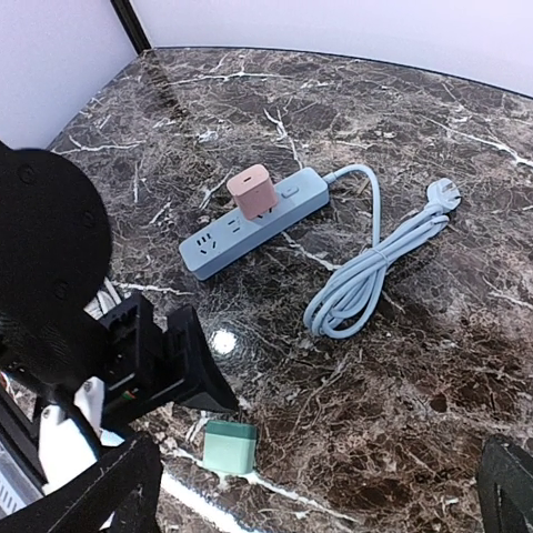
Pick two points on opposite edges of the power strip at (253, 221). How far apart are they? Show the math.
Physical size ~ 17.5 cm
Endpoints: (185, 265), (324, 178)
Size in the image = sqrt((324 - 185)**2 + (265 - 178)**2) = 164 px
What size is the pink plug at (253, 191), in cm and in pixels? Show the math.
Physical size ~ 4.0 cm
Endpoints: (236, 201), (271, 182)
Size in the image = sqrt((271 - 236)**2 + (201 - 182)**2) = 40 px
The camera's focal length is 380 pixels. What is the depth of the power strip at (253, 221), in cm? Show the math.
Depth = focal length * physical size / size in the image = 380 * 17.5 / 164 = 40.5 cm
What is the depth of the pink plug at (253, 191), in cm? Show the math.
Depth = focal length * physical size / size in the image = 380 * 4.0 / 40 = 38.0 cm
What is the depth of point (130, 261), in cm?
43.2
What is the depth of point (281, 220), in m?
0.399
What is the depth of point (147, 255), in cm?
43.1
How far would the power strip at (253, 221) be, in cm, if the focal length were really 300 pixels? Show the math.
Depth = focal length * physical size / size in the image = 300 * 17.5 / 164 = 32.0 cm
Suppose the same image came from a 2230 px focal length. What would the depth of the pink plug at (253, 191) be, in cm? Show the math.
Depth = focal length * physical size / size in the image = 2230 * 4.0 / 40 = 223.0 cm
